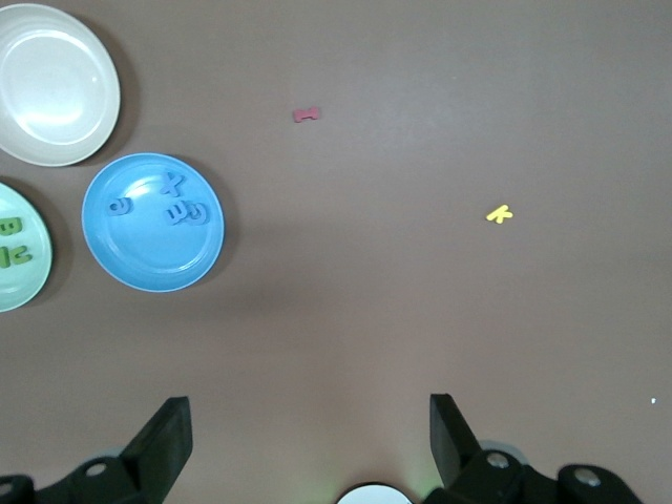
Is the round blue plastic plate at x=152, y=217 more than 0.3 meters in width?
no
